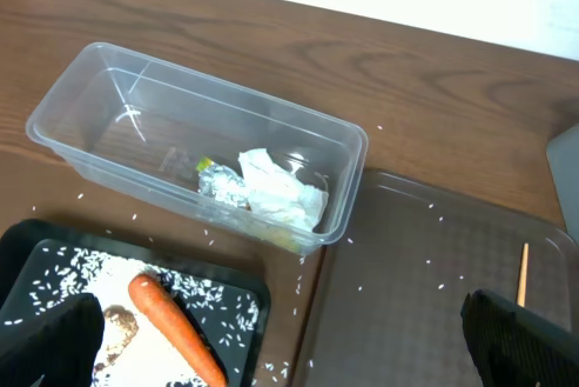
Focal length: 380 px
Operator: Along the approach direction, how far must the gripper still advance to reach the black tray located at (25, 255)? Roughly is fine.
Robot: To be level with the black tray located at (25, 255), the gripper must still advance 25 cm.
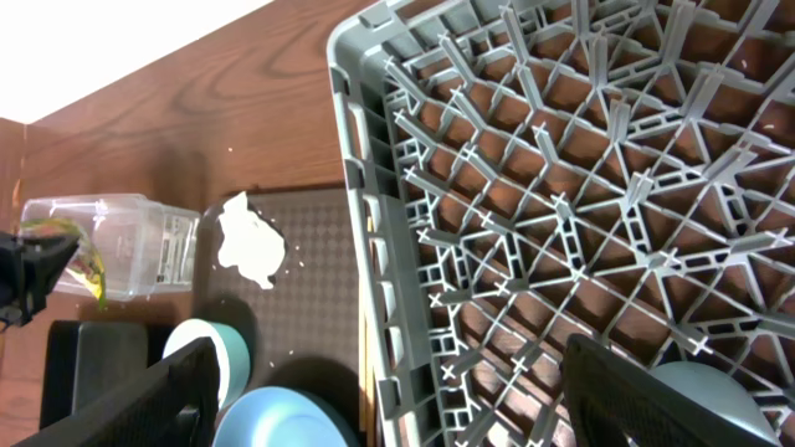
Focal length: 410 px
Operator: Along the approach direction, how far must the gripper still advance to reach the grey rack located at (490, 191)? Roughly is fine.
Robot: To be level with the grey rack located at (490, 191), the gripper must still advance 29 cm.
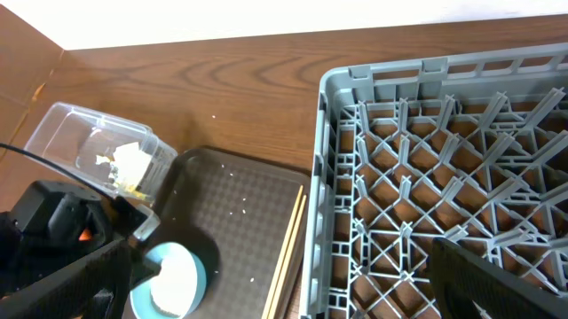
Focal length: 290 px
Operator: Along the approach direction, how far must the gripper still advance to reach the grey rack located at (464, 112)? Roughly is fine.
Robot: To be level with the grey rack located at (464, 112), the gripper must still advance 34 cm.
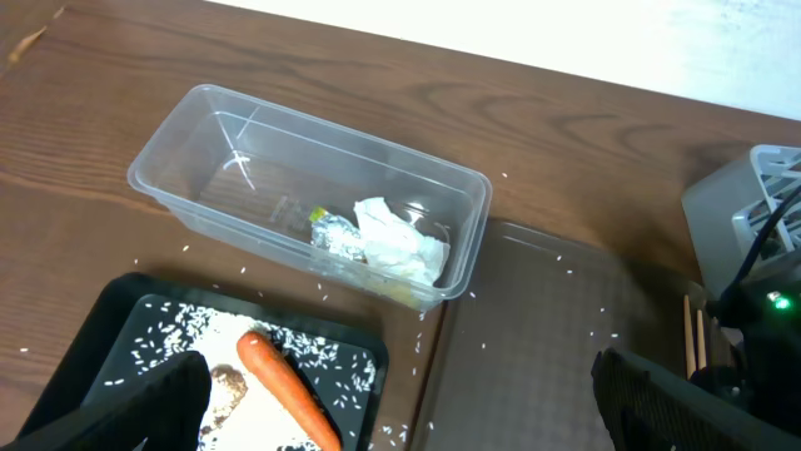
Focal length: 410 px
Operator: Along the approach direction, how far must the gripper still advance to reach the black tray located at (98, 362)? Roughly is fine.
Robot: To be level with the black tray located at (98, 362), the gripper must still advance 21 cm.
